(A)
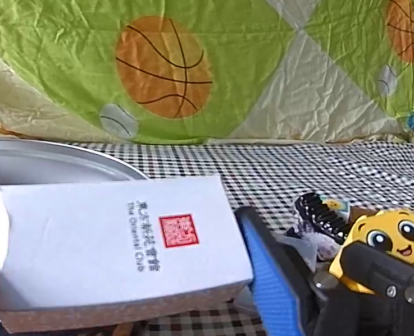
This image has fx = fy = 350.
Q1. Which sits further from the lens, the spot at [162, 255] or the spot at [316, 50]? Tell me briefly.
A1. The spot at [316, 50] is further away.

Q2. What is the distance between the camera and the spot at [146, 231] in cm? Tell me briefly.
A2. Depth: 10.0 cm.

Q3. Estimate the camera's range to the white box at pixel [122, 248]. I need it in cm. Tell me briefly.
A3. Estimated at 9.4 cm.

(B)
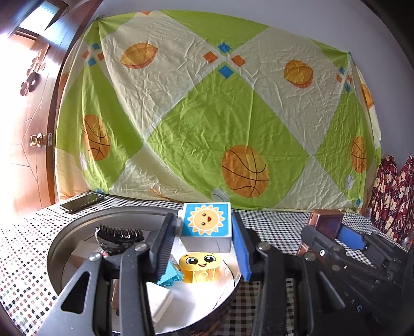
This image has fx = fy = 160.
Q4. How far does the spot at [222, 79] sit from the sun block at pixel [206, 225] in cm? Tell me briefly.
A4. Somewhere around 44.7 cm.

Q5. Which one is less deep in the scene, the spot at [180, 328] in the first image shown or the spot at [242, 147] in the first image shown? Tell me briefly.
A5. The closer one is the spot at [180, 328] in the first image shown.

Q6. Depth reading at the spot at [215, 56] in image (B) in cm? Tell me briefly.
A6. That's 39.5 cm.

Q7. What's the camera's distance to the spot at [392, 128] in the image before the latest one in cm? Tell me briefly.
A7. The depth is 68.6 cm.

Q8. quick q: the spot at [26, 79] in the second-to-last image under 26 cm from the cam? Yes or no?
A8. no

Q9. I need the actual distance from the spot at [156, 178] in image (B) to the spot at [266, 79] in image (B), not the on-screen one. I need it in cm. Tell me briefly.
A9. ~47.5 cm

